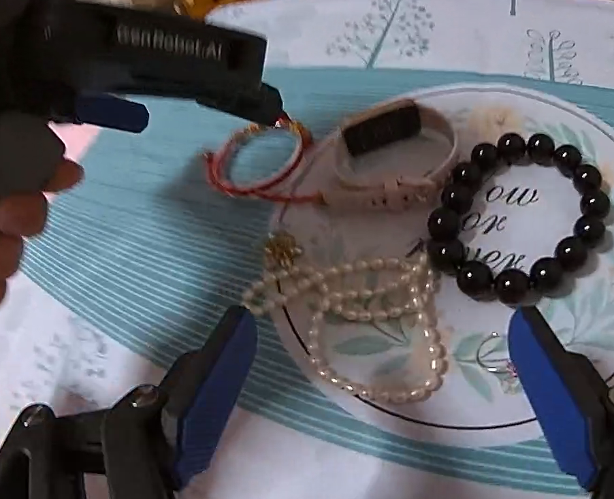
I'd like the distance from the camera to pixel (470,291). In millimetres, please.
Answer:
Approx. 159 mm
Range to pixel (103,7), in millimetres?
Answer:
Approx. 98 mm
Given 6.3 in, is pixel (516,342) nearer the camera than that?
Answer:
Yes
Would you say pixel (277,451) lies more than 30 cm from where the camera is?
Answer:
No
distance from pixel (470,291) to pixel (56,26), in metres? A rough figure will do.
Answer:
Approx. 0.17 m
